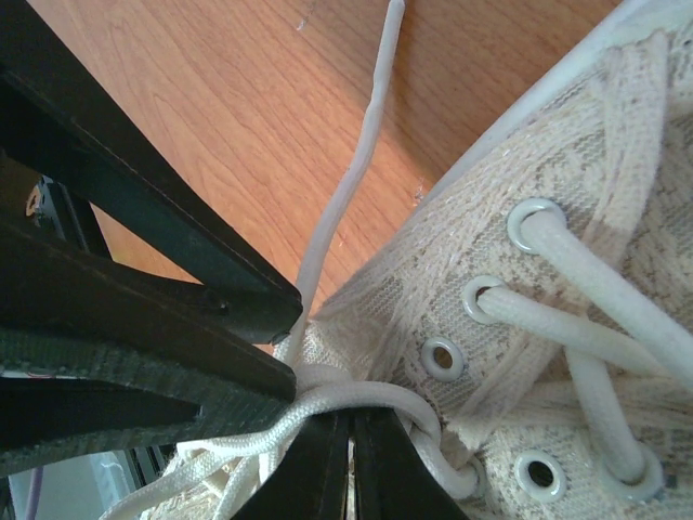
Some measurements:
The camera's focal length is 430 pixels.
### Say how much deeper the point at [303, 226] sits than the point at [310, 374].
0.089 metres.

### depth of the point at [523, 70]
0.115 metres.

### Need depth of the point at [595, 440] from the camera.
0.066 metres.

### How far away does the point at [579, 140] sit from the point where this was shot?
0.064 metres.

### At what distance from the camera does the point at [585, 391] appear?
0.065 metres.

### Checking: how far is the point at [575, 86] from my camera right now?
0.066 metres.

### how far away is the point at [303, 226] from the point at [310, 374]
0.097 metres.

